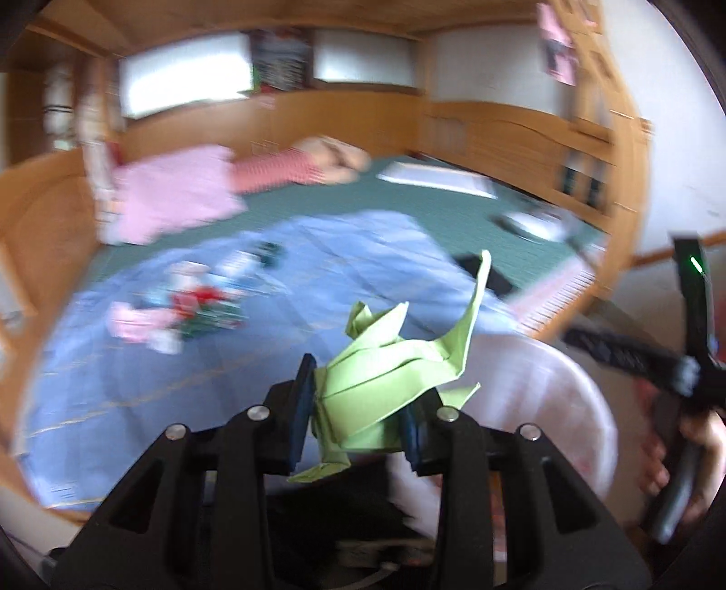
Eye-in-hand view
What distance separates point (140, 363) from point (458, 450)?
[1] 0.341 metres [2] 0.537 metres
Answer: 2
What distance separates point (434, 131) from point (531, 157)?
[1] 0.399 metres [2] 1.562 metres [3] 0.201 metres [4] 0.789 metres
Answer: 4
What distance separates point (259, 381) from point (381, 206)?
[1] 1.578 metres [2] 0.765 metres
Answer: 2
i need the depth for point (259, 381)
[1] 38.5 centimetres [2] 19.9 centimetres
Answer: 1
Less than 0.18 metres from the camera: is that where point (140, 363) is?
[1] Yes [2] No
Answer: 2
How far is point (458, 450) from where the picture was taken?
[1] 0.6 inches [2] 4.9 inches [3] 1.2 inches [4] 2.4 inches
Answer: 4
